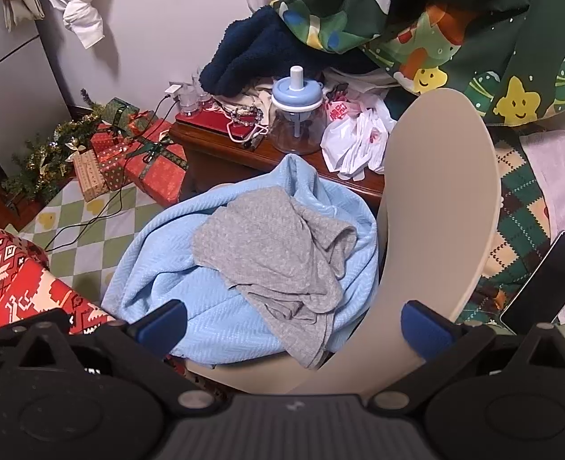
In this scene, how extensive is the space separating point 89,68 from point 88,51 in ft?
0.39

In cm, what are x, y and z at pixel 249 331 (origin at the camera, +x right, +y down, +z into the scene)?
(-4.4, 13.3, 42.1)

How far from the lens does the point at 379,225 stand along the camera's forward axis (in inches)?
18.95

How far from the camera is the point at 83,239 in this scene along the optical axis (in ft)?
4.13

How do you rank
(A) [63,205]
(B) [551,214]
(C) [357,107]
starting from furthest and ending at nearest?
(A) [63,205], (C) [357,107], (B) [551,214]

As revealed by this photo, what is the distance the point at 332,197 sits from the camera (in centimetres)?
55.6

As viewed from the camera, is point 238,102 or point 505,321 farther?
point 238,102

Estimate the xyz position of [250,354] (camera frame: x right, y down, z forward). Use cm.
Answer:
(-4.4, 16.5, 42.3)

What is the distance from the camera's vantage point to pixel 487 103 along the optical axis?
44.8cm

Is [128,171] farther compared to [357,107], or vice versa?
[128,171]

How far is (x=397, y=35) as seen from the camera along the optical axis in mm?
459

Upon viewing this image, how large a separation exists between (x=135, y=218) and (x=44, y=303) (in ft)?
2.76

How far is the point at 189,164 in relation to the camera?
85.9cm

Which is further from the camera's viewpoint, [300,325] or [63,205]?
[63,205]

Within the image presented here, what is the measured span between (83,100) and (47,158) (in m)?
0.43

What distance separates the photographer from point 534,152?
43.9 cm

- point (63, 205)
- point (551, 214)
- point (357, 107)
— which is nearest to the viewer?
point (551, 214)

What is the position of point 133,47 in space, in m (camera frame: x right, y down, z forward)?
(-0.657, -0.783, 1.183)

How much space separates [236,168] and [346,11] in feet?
1.41

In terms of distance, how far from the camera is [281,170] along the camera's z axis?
543mm

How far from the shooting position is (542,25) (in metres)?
0.30

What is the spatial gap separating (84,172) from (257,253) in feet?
4.37

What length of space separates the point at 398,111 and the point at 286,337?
1.516 feet
